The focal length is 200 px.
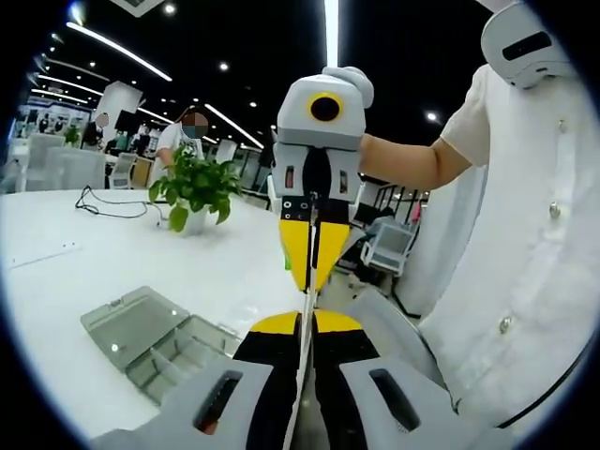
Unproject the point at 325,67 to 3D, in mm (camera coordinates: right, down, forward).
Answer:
(22, -158, 153)

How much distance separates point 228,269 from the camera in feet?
1.70

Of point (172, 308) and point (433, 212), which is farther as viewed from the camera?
point (433, 212)

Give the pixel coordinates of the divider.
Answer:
[307,310]

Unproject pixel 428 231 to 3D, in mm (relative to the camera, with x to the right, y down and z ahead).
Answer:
(1588, 93, 2149)

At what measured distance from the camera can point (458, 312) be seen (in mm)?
136

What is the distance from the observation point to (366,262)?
7.365 feet

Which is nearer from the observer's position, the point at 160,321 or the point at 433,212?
the point at 160,321

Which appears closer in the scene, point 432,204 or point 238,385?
point 238,385

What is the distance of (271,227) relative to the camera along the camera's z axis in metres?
1.24

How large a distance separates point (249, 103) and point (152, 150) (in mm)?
2632

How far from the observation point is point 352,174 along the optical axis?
16.1 centimetres

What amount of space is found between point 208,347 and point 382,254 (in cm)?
220.6

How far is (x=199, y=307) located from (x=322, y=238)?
12.71 inches

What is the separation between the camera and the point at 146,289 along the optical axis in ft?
0.82

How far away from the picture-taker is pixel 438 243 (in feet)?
6.05

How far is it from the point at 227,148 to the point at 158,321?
567.3cm

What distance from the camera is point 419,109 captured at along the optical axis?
2.41m
